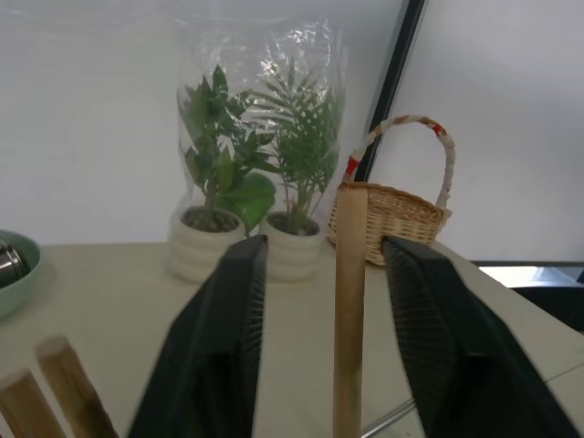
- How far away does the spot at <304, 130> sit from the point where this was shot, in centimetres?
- I'd estimate 46.3 centimetres.
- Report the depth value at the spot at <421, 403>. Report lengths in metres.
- The spot at <421, 403> sits about 0.076 metres away.
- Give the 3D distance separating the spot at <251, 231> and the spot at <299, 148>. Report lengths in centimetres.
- I'd say 13.5 centimetres.
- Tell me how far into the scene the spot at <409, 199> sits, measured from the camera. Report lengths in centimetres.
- Depth: 72.8 centimetres.
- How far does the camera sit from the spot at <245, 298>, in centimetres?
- That's 6.9 centimetres.
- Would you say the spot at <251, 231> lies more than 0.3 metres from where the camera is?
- yes
